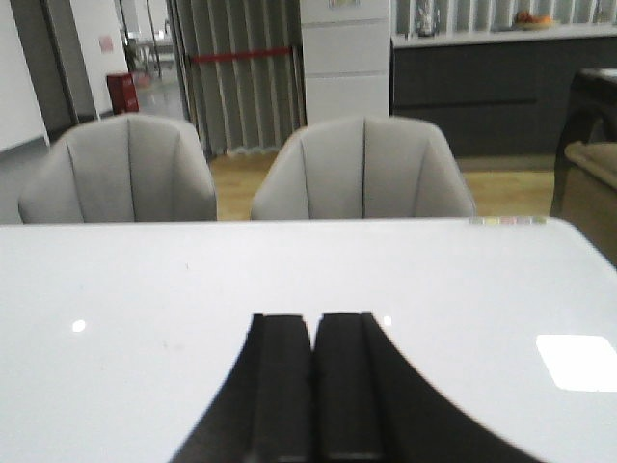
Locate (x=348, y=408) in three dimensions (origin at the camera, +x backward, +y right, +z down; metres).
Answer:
(-0.084, 0.008, 0.033)

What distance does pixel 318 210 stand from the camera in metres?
1.09

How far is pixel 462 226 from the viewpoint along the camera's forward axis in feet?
2.89

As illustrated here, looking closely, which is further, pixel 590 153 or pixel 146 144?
pixel 590 153

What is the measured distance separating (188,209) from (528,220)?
76.3 centimetres

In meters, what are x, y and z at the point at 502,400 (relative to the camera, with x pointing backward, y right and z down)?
(-0.501, 0.206, 0.189)

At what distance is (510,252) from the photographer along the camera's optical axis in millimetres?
785

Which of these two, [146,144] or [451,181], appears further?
[146,144]

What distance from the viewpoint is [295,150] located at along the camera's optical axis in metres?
1.08

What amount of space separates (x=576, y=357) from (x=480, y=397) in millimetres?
139

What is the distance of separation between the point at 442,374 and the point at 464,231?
1.244 ft

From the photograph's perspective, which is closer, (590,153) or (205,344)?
(205,344)

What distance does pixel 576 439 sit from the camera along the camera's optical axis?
17.81 inches

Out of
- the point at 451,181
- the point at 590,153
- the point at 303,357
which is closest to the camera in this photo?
the point at 303,357

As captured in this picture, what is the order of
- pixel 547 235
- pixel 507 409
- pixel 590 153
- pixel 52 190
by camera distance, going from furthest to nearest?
pixel 590 153, pixel 52 190, pixel 547 235, pixel 507 409

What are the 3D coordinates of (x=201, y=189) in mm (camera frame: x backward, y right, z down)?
(-1142, -251, -74)

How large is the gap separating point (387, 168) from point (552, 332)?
54.0 cm

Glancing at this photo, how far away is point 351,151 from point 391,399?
3.365ft

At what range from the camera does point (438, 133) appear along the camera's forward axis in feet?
3.40

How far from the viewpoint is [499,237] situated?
83.3 cm

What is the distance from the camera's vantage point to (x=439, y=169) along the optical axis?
0.99 meters

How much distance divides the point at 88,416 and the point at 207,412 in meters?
0.52

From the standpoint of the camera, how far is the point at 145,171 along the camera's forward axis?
4.067 ft
